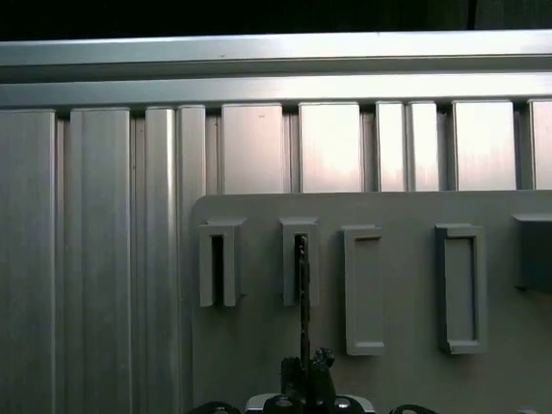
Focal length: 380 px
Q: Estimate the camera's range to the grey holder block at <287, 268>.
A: 172 mm
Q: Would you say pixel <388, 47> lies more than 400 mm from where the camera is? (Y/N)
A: N
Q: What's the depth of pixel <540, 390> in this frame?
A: 187 mm
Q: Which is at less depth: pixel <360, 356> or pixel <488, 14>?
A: pixel <360, 356>
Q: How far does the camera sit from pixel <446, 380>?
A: 187 mm
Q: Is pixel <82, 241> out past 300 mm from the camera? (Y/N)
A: N
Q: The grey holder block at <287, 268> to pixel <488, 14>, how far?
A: 1158 mm
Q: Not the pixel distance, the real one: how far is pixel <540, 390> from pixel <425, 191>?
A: 113 mm
